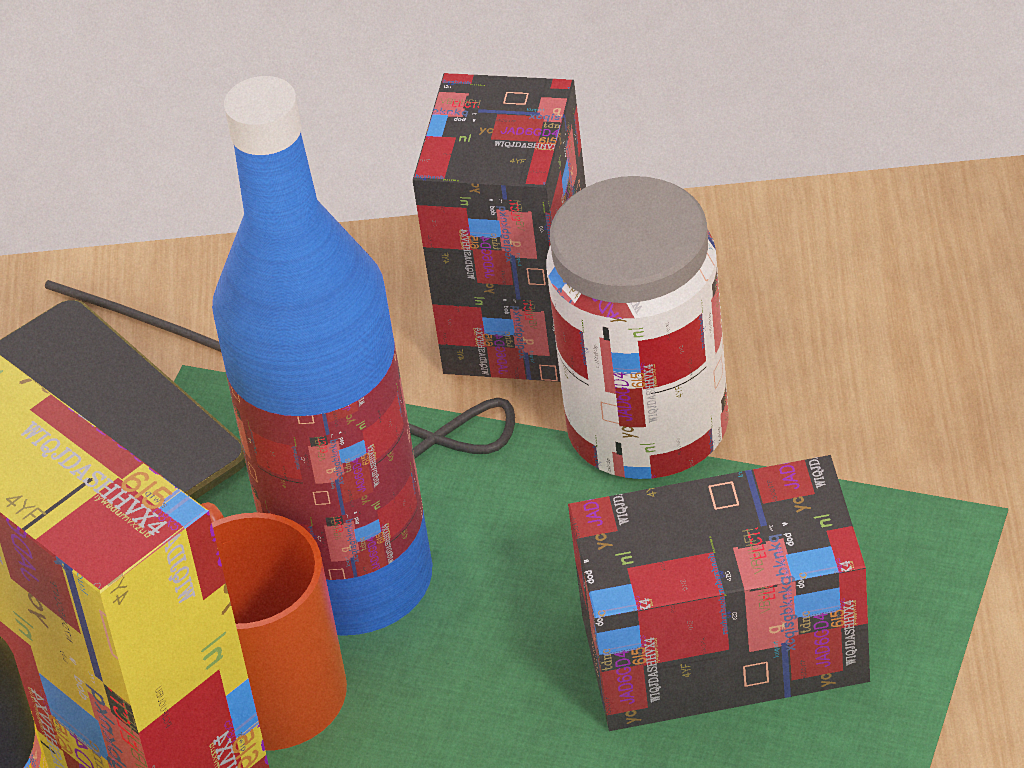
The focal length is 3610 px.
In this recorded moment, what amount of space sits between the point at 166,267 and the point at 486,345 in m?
0.196

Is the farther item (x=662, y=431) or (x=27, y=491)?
(x=662, y=431)

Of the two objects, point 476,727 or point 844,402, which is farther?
point 844,402

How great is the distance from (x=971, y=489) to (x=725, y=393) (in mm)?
126

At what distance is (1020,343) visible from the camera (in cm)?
177.4

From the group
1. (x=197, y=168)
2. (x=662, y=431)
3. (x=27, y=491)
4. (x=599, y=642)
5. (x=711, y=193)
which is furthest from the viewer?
(x=197, y=168)

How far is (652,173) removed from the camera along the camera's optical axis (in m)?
2.880

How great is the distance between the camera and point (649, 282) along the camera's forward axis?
1.638 meters

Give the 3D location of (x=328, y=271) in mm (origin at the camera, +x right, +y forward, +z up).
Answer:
(-78, 1543, 48)

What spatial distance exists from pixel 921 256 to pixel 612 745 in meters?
0.341

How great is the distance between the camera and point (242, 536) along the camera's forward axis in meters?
1.634

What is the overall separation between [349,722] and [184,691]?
6.01 inches

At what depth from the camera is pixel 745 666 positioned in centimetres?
161.4

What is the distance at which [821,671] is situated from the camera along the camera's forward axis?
1625mm

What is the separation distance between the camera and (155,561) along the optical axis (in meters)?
1.455

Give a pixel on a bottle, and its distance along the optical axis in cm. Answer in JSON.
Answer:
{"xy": [317, 372], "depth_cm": 155.9}

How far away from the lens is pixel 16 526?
1.468m

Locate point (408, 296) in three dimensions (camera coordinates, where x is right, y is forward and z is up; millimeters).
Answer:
(-53, 1838, 45)
